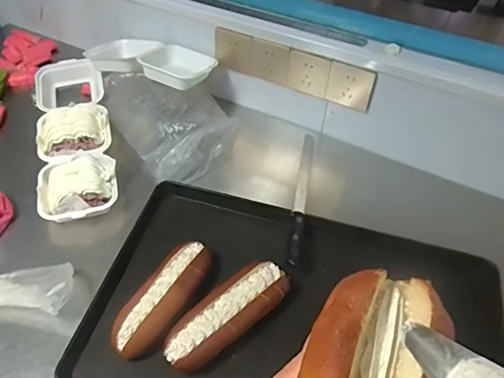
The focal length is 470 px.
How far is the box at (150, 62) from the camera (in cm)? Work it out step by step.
Edge pixels: (90, 48), (208, 76)
Actual size ≈ 25.8 cm
Apparent size = √((208 - 90)² + (76 - 48)²) = 121 px
Depth = focal length × actual size / apparent size = 470 × 25.8 / 121 = 100.2 cm
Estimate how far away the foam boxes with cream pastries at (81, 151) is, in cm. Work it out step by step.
Edge pixels: (74, 59), (76, 220)
Actual size ≈ 32.7 cm
Apparent size = √((76 - 74)² + (220 - 59)²) = 161 px
Depth = focal length × actual size / apparent size = 470 × 32.7 / 161 = 95.5 cm
